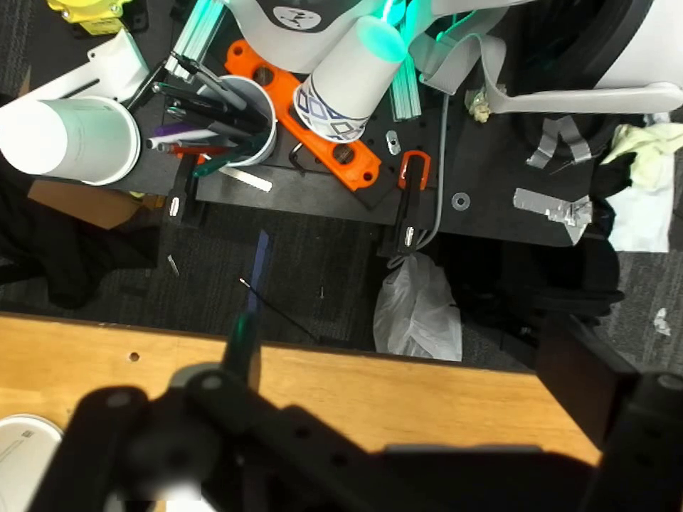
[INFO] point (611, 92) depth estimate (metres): 0.385
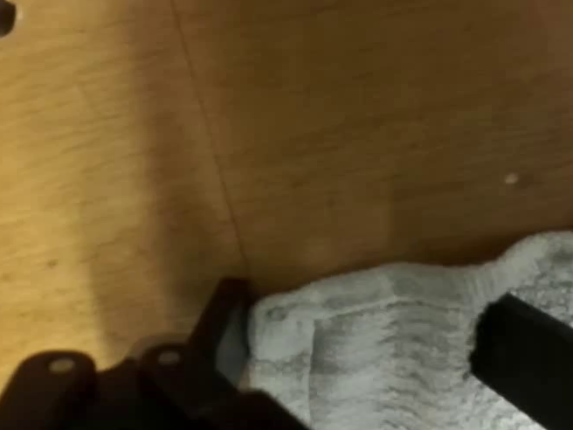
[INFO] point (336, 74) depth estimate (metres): 0.142
